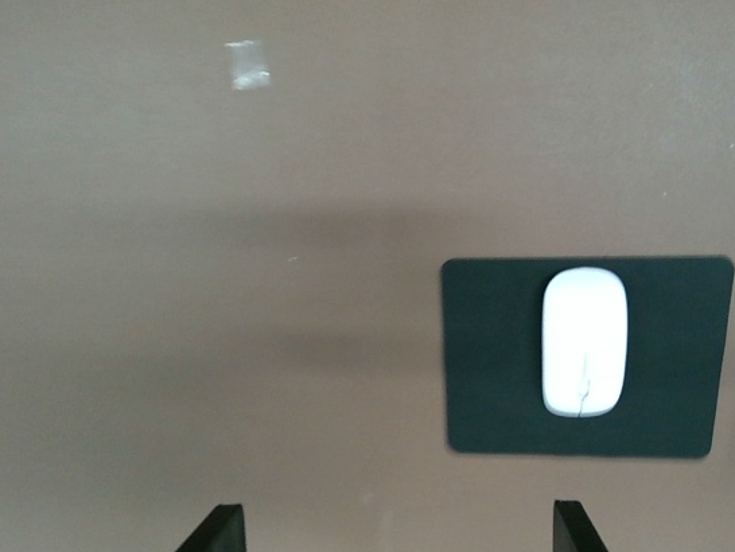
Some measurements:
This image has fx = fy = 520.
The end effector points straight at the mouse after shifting 116 mm right and 49 mm up.
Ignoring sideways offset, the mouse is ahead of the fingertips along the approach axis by 212 mm.
